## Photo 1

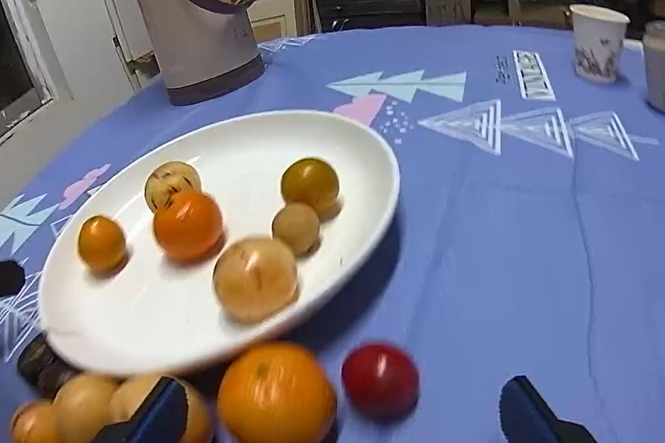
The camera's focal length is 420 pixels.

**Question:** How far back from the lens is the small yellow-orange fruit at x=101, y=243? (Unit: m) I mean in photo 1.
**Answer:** 0.252

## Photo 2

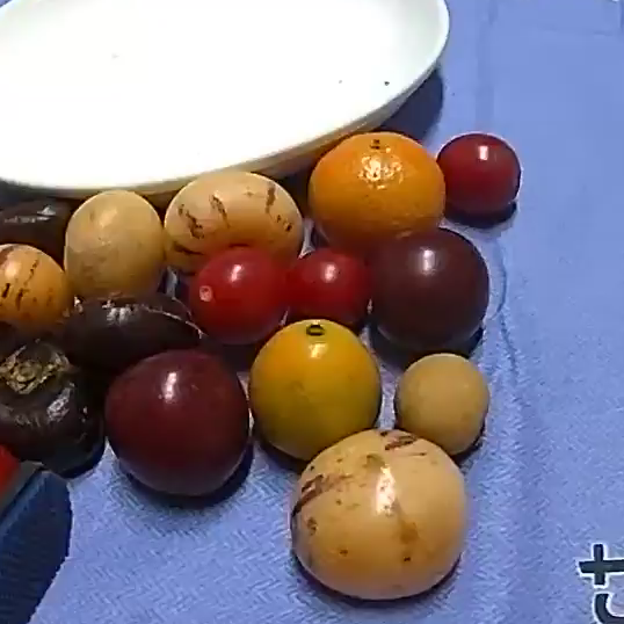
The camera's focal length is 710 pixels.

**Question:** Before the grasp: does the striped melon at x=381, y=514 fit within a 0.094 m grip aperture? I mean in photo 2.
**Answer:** yes

